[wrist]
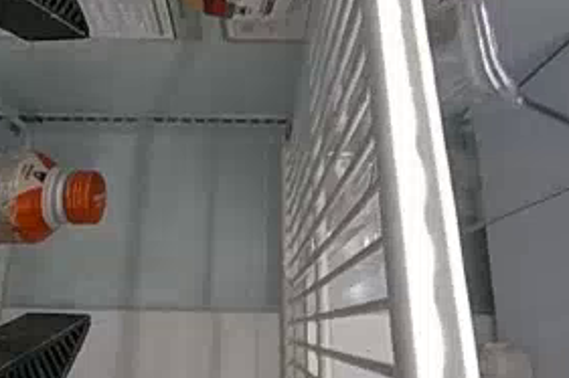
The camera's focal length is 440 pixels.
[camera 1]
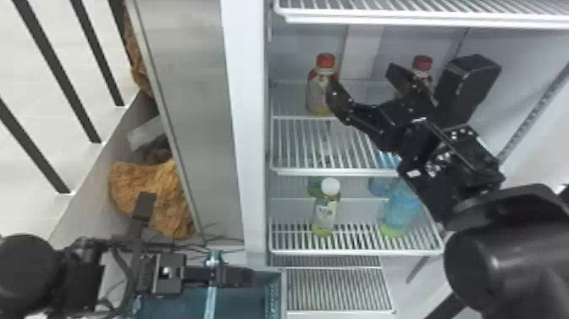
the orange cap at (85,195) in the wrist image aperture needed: 3.0 cm
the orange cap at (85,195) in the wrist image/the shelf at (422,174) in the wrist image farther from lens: the orange cap
